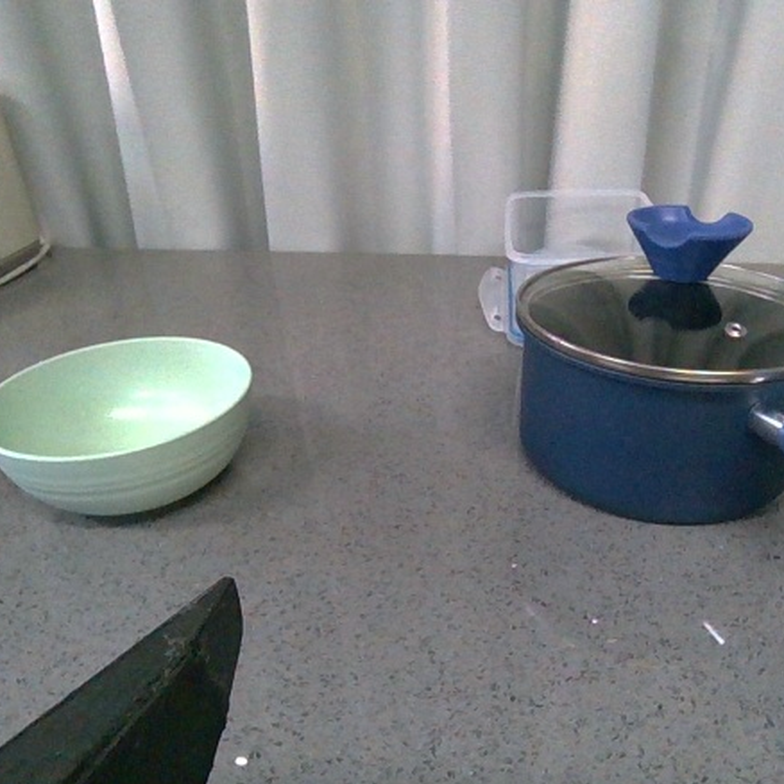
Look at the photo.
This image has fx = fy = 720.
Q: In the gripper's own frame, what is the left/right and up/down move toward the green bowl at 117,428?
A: Left 21.7 centimetres, then down 13.9 centimetres
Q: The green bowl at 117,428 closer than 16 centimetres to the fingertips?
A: No
